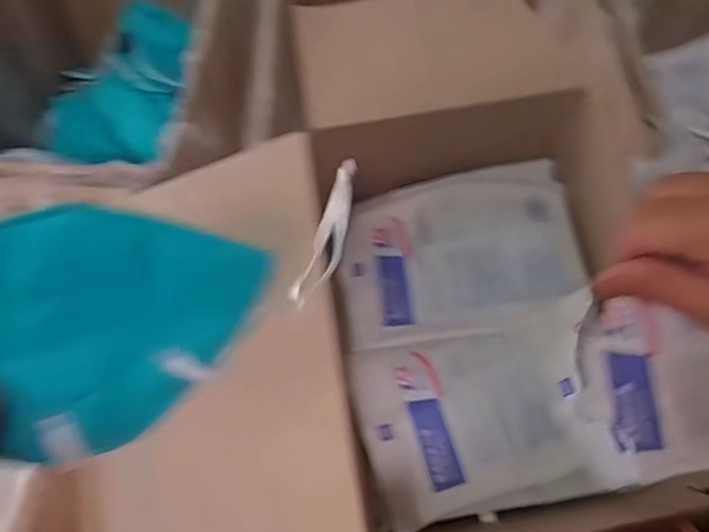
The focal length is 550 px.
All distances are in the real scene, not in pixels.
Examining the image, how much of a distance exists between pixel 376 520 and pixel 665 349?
0.717 feet

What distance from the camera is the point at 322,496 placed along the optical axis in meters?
0.30

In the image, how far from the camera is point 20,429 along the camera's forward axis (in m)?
0.21

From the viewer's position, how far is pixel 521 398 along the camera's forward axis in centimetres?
36.0

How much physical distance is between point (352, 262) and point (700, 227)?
253 millimetres

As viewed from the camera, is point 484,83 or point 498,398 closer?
point 498,398

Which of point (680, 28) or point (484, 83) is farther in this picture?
point (680, 28)

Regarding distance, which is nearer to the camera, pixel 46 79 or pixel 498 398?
pixel 498 398

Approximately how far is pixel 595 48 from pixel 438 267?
43.7cm

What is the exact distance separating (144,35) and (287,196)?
2.993 feet

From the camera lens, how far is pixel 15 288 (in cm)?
18.8

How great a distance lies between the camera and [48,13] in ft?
3.56

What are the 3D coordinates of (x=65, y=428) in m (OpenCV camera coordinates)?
(-0.109, 0.062, 0.219)

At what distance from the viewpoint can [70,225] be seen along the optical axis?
180 mm

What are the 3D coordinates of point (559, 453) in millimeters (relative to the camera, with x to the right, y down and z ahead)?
(133, 121, 341)

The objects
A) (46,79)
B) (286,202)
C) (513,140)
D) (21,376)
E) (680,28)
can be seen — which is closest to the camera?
(21,376)

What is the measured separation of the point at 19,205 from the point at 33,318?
0.45m

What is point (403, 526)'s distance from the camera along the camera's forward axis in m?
0.35

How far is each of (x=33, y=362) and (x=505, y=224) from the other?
33.5cm

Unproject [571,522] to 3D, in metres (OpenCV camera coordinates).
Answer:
(0.137, 0.161, 0.331)

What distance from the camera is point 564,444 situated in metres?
0.34

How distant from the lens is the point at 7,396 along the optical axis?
20.6 cm

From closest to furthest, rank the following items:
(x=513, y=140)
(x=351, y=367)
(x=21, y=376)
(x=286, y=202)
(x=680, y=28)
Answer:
(x=21, y=376)
(x=286, y=202)
(x=351, y=367)
(x=513, y=140)
(x=680, y=28)
